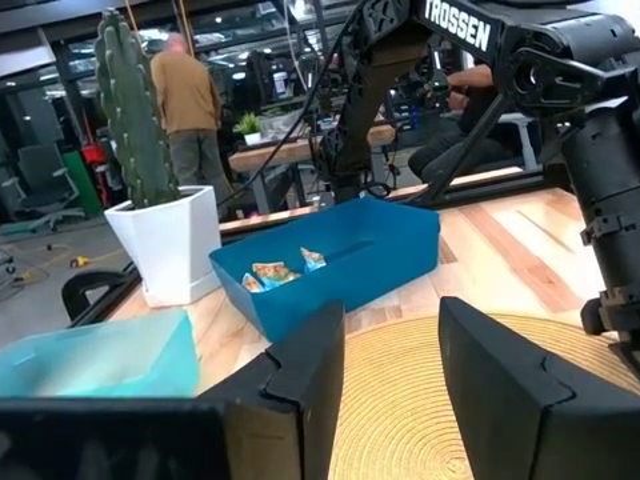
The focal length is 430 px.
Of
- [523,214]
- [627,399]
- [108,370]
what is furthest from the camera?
[523,214]

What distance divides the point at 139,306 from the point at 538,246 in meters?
0.555

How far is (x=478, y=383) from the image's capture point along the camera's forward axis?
0.077 metres

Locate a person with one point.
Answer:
(186, 99)

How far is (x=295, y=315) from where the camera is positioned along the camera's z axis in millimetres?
459

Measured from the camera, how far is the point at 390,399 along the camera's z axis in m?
0.345

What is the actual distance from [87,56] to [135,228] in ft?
14.392

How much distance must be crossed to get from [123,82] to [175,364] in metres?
0.364

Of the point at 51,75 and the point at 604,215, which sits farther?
the point at 51,75

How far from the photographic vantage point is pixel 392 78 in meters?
0.528

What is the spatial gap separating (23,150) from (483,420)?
5058 mm

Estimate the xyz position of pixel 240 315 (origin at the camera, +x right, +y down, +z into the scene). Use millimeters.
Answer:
(-98, 95, 551)

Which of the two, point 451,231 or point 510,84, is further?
point 451,231

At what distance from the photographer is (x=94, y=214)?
4.502 meters

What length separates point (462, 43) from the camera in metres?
0.341

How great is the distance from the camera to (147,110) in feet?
1.853

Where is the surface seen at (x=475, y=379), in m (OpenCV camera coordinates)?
(0.029, 0.026, 0.078)

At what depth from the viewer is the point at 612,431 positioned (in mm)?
43
